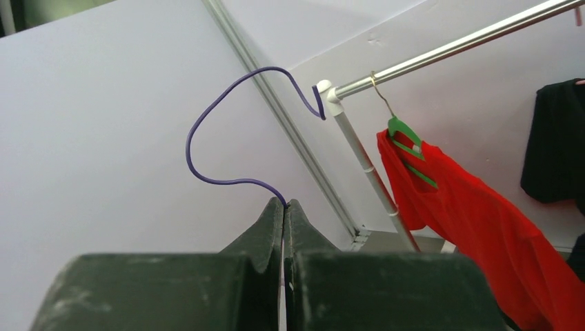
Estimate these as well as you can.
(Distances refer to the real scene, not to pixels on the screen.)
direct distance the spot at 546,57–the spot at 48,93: 892 mm
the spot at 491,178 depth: 652 mm
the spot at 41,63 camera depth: 575 mm
